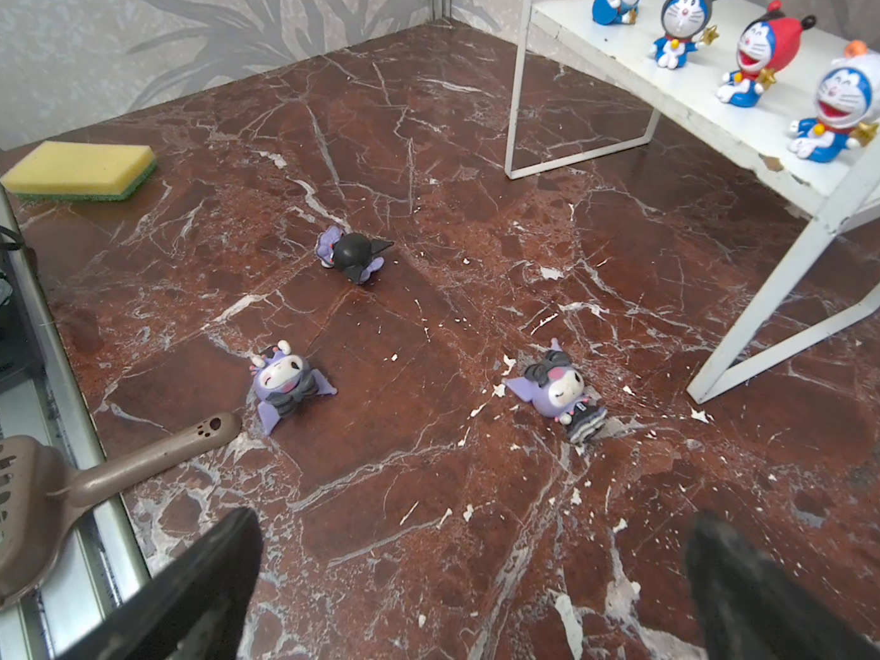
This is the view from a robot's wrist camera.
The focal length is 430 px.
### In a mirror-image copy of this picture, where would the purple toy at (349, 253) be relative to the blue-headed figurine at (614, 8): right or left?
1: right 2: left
1

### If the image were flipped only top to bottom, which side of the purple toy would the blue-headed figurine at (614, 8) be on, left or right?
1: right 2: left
1

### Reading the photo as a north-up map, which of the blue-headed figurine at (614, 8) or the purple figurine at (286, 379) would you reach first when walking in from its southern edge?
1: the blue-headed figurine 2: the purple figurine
2

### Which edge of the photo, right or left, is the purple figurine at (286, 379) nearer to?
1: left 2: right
1

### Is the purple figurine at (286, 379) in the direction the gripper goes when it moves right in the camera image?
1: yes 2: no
2

